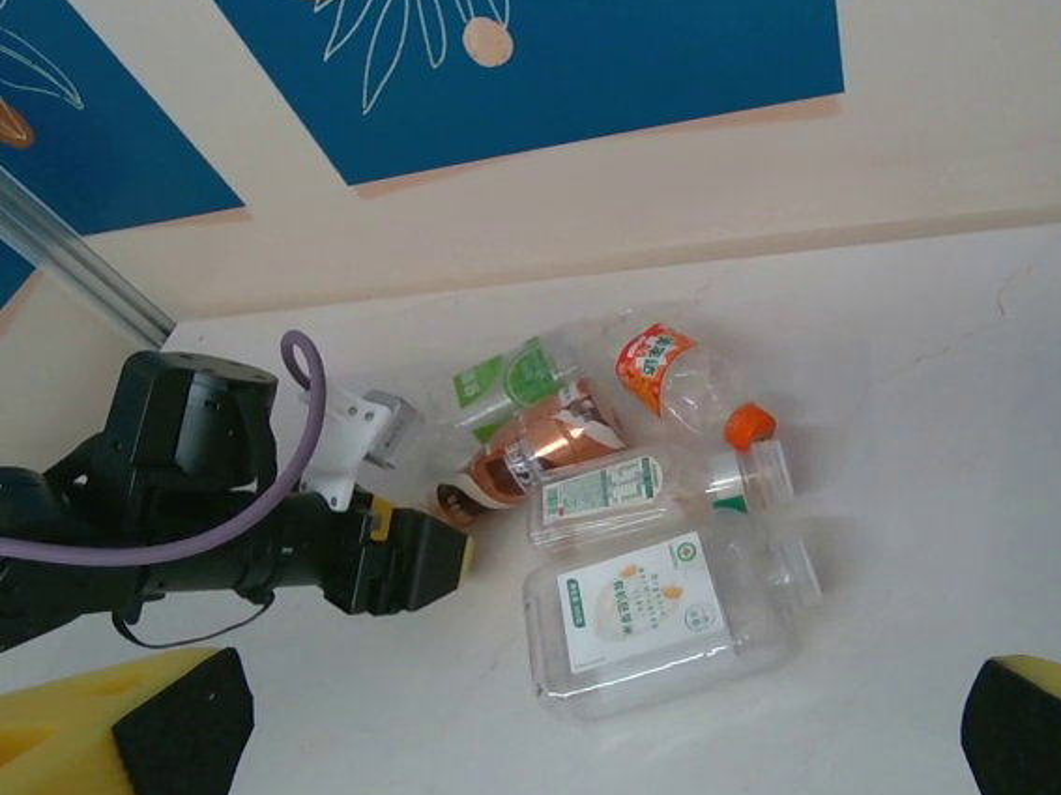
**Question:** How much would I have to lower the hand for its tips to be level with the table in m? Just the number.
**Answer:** 0.329

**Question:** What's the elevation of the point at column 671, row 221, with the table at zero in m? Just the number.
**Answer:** 0.039

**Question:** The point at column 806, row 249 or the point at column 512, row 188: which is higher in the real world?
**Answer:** point at column 512, row 188

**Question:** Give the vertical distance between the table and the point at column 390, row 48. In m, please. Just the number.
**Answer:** 0.226

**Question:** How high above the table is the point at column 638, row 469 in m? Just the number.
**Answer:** 0.057

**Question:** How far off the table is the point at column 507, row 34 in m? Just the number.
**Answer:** 0.215

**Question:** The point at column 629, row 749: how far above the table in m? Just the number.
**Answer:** 0.000

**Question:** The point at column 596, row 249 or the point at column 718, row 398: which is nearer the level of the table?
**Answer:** point at column 596, row 249

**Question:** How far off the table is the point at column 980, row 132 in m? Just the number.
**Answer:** 0.079

